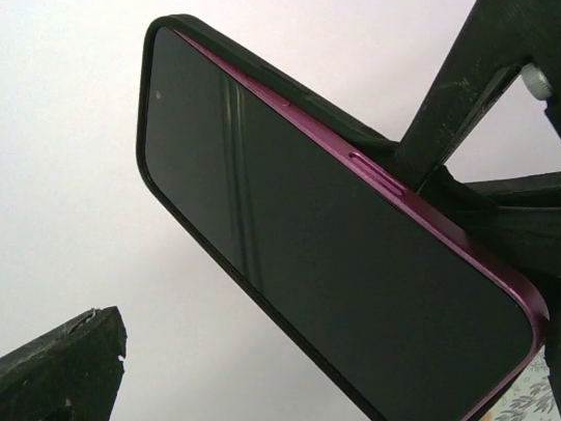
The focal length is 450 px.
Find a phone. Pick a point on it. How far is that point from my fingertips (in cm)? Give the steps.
Where the fingertips would meet: at (333, 333), depth: about 9.5 cm
Phone: at (416, 317), depth: about 11.6 cm
Forward = object depth - fingertip depth = 11.6 - 9.5 = 2.1 cm
Right of the fingertips: about 2.2 cm
Down from the fingertips: about 0.3 cm
Distance = sqrt(forward^2 + right^2 + down^2) = sqrt(2.1^2 + 2.2^2 + 0.3^2) = 3.1 cm
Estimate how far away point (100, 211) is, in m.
0.393
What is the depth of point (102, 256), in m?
0.399
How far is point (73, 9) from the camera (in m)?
0.359
